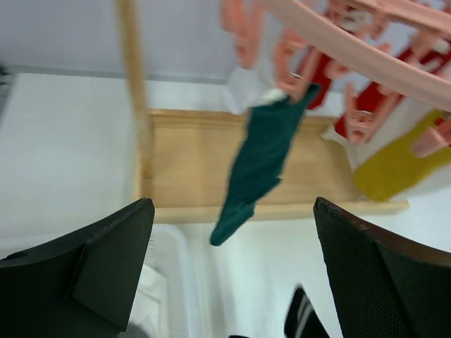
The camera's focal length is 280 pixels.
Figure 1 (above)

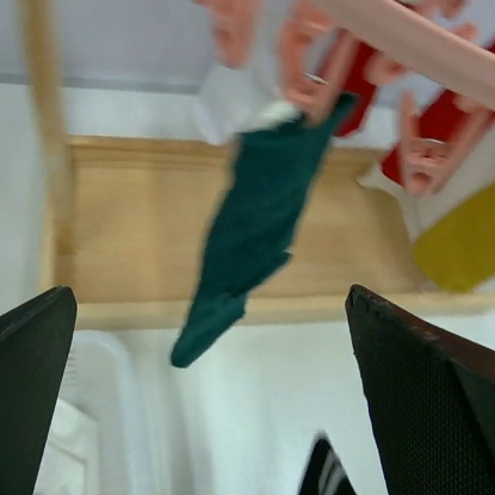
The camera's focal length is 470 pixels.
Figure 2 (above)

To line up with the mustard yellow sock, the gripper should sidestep right.
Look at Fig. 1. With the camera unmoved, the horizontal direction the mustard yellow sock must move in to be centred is left.
